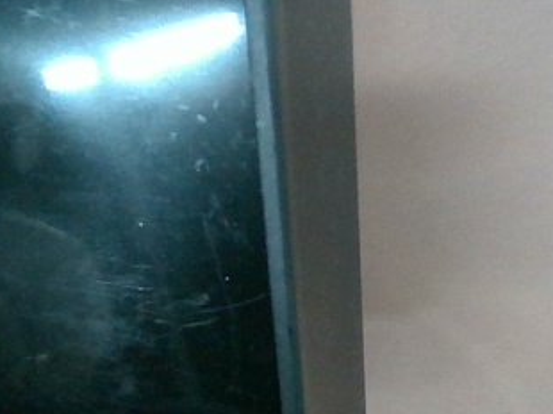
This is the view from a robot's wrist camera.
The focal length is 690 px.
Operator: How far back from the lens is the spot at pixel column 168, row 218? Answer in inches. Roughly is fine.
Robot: 9
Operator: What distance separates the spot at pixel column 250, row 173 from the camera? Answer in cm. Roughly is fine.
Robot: 23
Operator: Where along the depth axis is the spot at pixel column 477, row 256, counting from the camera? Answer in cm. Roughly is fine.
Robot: 25
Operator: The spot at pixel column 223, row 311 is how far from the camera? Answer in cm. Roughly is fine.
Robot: 24
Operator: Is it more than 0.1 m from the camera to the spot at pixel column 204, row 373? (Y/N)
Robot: Y
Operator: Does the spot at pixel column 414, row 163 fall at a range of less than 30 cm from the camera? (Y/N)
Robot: Y
